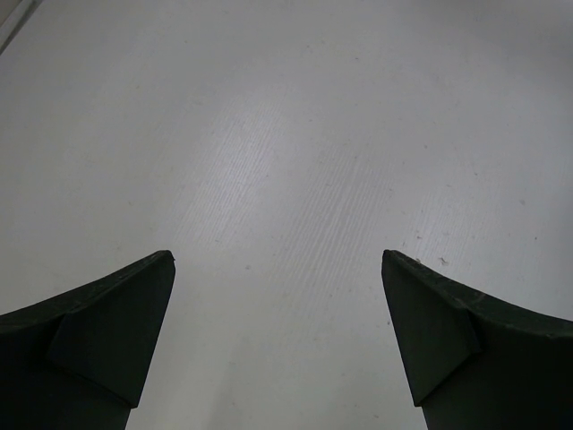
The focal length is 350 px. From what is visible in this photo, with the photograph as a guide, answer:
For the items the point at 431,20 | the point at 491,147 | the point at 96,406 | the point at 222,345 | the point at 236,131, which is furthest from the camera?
the point at 431,20

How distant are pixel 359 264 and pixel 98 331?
0.29 metres

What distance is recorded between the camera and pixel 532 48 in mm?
441

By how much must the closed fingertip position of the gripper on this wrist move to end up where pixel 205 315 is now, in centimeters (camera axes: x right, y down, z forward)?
(-7.3, 7.4, 18.0)

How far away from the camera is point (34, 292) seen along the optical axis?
319 millimetres

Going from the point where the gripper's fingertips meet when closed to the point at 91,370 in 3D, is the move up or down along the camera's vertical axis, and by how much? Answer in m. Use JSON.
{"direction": "down", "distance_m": 0.023}

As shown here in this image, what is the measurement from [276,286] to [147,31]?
1.045ft

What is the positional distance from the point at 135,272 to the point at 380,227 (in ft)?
0.95

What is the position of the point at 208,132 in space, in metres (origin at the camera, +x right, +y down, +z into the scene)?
(-0.086, -0.093, 0.371)

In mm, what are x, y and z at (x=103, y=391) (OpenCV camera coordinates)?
(-51, 47, 95)

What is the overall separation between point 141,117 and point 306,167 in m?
0.18

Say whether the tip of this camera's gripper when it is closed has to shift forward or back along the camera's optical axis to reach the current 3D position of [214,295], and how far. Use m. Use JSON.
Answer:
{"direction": "forward", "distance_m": 0.185}

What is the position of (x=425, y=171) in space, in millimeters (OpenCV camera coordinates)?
(151, -54, 386)

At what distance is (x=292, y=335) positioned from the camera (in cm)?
33.3

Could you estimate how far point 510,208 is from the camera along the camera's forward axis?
1.267ft

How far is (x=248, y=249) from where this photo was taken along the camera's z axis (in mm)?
347

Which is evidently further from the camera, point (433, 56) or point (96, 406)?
point (433, 56)

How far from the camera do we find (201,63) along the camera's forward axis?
390 millimetres

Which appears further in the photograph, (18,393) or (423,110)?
(423,110)

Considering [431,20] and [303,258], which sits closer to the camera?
[303,258]

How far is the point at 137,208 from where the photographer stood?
1.134 feet

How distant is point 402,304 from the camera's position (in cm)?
12.4

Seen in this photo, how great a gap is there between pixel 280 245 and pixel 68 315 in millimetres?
274

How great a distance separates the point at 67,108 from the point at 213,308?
0.847 ft

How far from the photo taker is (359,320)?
34.3cm

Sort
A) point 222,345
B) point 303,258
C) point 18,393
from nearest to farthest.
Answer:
1. point 18,393
2. point 222,345
3. point 303,258

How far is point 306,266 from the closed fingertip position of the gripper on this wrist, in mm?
203
